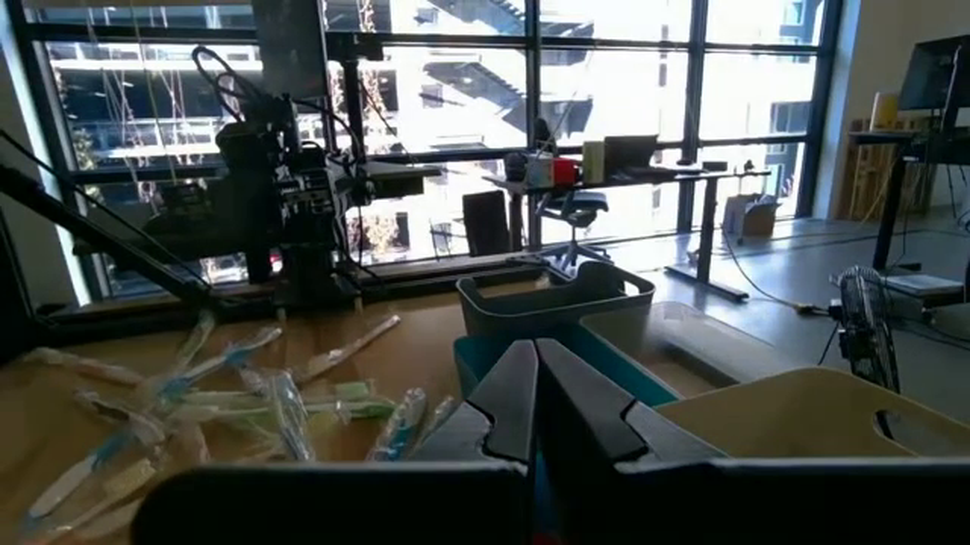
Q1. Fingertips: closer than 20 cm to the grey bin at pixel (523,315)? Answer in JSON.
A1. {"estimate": false}

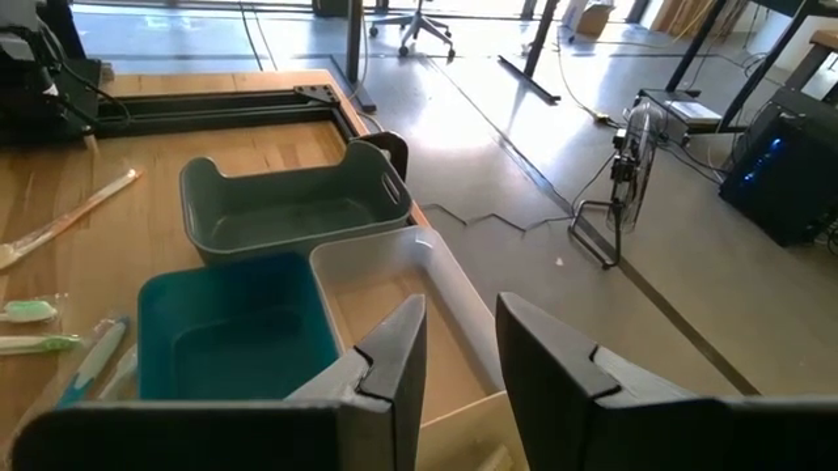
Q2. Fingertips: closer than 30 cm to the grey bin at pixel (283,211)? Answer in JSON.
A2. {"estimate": false}

